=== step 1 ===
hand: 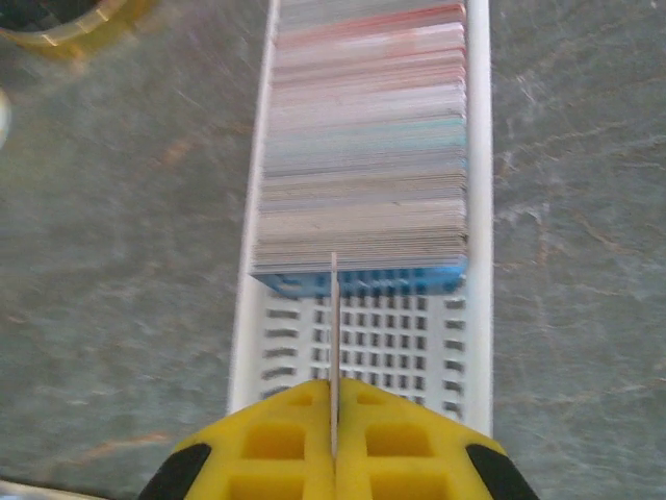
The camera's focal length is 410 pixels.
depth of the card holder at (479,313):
160 millimeters
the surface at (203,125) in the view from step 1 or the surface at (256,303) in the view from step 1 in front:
the surface at (256,303) in the view from step 1
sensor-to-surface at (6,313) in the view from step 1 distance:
259 millimeters
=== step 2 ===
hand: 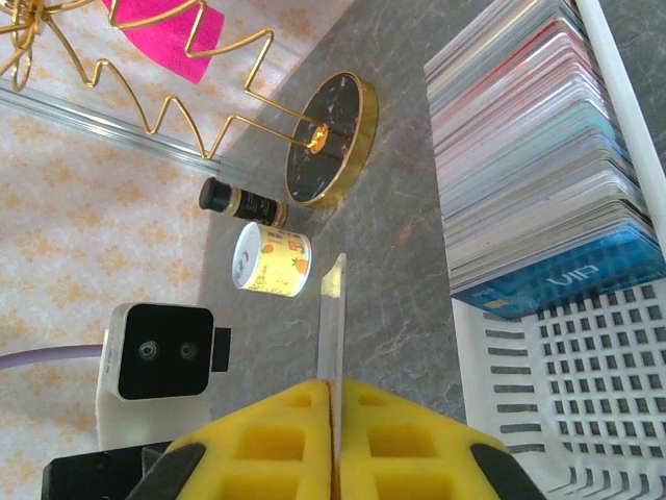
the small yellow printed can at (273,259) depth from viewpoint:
427 millimeters
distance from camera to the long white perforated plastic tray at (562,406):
204 millimeters
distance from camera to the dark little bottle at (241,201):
496 millimeters
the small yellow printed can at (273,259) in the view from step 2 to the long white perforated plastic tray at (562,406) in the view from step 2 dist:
295 millimeters
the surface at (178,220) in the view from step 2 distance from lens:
860 millimeters
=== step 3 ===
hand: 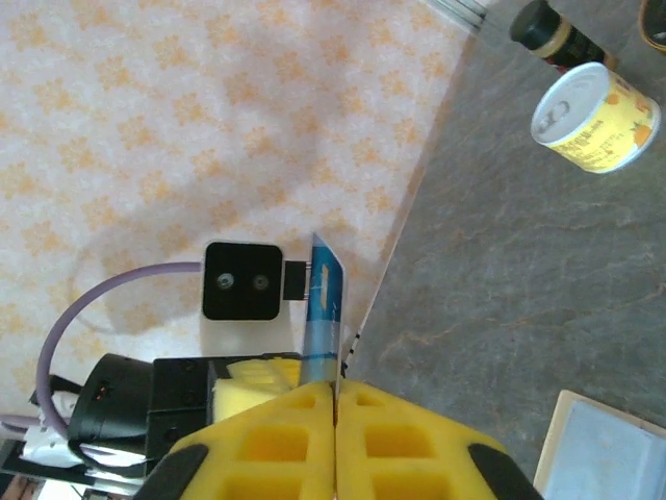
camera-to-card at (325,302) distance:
99 millimeters
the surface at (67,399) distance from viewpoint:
400 millimeters
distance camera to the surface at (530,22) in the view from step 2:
205 millimeters
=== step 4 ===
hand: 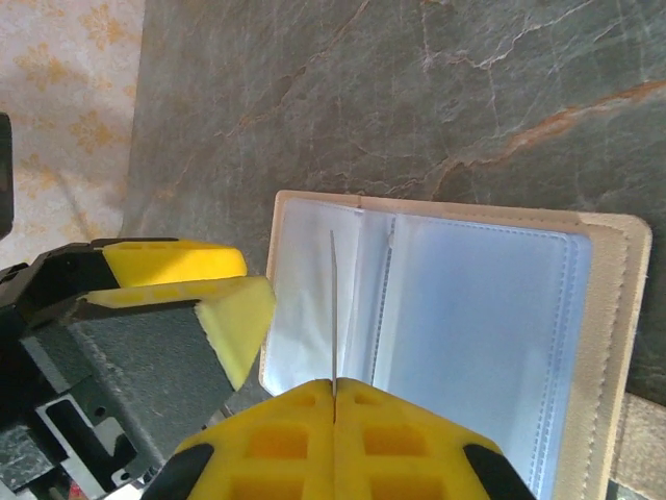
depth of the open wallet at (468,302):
121 millimeters
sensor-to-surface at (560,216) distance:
109 millimeters
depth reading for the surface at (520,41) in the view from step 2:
208 millimeters
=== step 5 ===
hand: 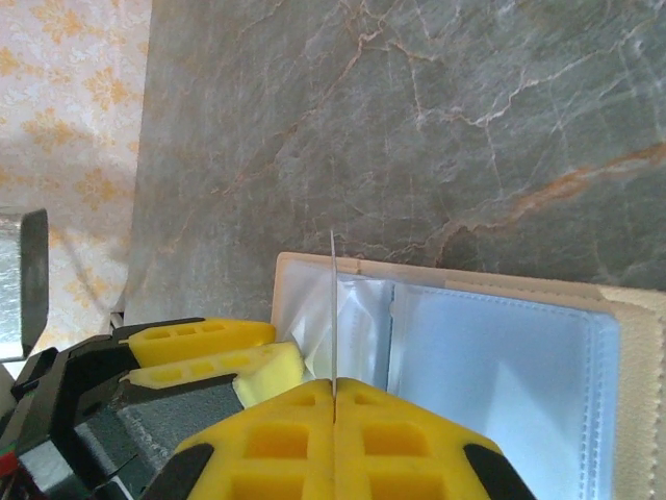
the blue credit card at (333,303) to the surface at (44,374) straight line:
122 millimeters
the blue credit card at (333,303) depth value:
153 millimeters
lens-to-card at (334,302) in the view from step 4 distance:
163 millimeters
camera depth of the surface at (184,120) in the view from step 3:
671 millimeters
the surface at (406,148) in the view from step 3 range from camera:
789 millimeters
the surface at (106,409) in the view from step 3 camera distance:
237 millimeters
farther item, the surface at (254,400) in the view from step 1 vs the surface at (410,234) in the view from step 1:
the surface at (254,400) in the view from step 1
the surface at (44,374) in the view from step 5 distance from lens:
164 millimeters
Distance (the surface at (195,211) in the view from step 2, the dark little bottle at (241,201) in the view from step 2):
436 millimeters
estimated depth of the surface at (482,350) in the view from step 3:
421 millimeters
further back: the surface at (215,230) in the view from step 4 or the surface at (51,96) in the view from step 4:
the surface at (51,96) in the view from step 4
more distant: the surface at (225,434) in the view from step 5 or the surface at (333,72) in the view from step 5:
the surface at (333,72) in the view from step 5
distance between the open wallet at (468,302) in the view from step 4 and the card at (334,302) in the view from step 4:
59 millimeters
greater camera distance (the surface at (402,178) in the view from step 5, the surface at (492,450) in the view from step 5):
the surface at (402,178) in the view from step 5
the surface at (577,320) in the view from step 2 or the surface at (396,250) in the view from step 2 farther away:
the surface at (396,250) in the view from step 2
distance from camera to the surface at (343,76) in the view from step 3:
742 millimeters
